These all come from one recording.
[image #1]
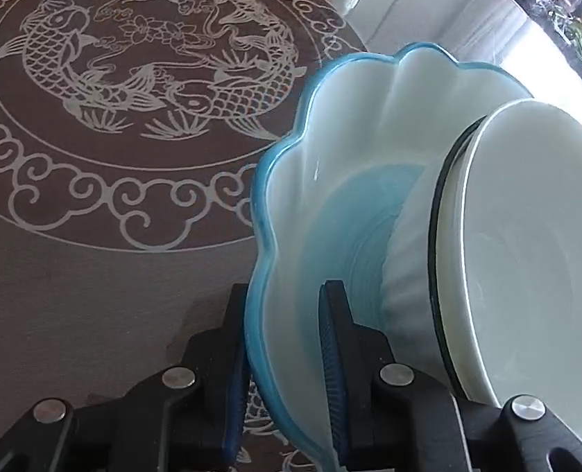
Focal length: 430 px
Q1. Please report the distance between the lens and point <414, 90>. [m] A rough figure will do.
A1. I'd estimate 0.15 m.

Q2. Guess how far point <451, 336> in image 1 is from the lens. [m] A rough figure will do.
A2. Maybe 0.09 m.

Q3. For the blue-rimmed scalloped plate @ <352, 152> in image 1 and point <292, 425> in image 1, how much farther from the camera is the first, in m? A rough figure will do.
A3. Something like 0.07 m.

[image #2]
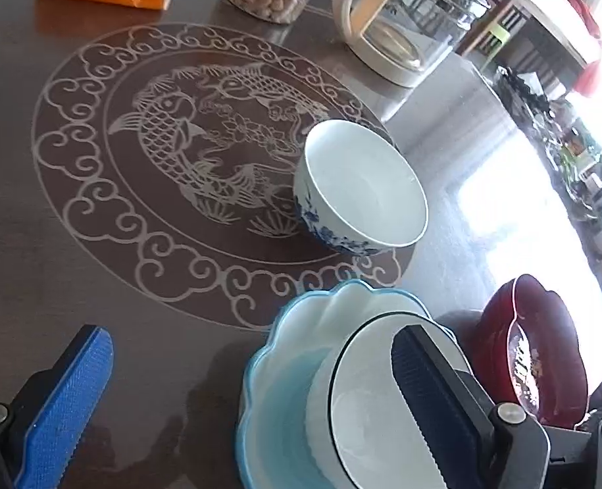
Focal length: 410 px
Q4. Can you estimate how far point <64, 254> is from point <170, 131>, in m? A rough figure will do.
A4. ~0.13 m

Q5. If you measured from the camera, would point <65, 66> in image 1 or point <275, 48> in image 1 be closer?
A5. It looks like point <65, 66> in image 1 is nearer.

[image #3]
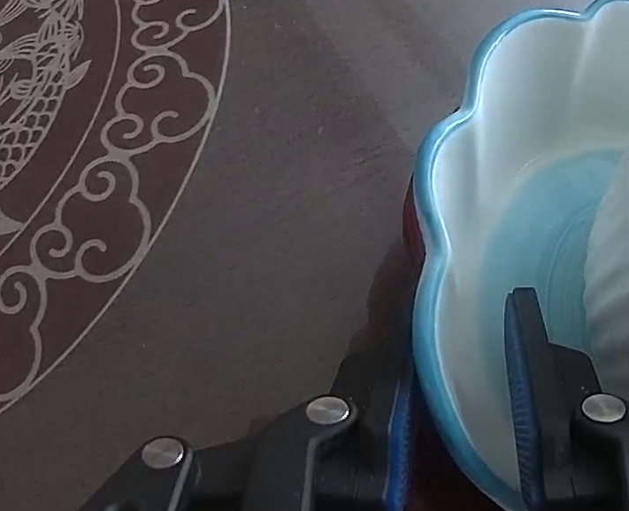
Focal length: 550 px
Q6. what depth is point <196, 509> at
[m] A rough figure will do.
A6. Close to 0.08 m.

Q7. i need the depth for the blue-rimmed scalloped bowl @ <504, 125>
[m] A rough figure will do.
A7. Somewhere near 0.13 m.

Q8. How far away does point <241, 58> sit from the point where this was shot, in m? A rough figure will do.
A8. About 0.23 m from the camera.

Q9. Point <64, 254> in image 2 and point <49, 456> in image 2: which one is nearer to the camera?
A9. It looks like point <49, 456> in image 2 is nearer.

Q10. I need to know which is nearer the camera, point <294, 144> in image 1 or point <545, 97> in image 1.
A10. I'd say point <294, 144> in image 1.

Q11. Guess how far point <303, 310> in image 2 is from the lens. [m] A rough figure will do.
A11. That's 0.22 m.

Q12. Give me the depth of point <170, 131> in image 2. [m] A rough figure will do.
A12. Maybe 0.30 m.

